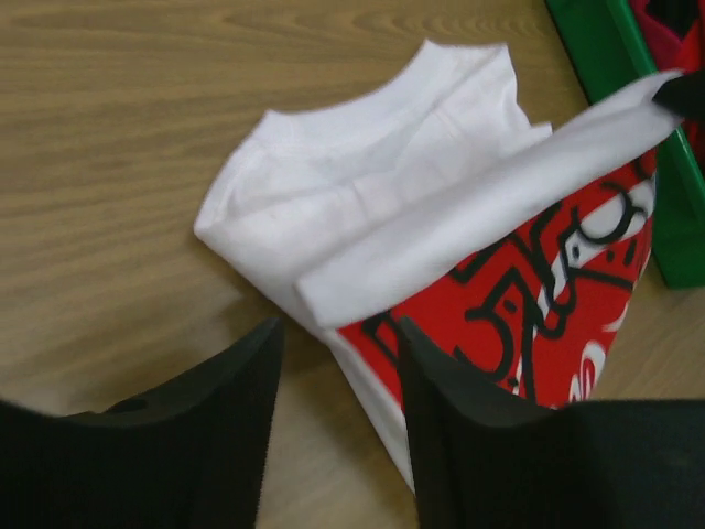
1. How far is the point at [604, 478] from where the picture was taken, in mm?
32 mm
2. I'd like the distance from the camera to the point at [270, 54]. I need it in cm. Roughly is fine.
25 cm
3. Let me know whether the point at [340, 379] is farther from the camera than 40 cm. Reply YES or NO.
NO
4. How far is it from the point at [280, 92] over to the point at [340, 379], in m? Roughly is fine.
0.17 m
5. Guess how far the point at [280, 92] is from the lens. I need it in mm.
250 mm
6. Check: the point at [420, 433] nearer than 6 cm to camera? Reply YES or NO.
NO
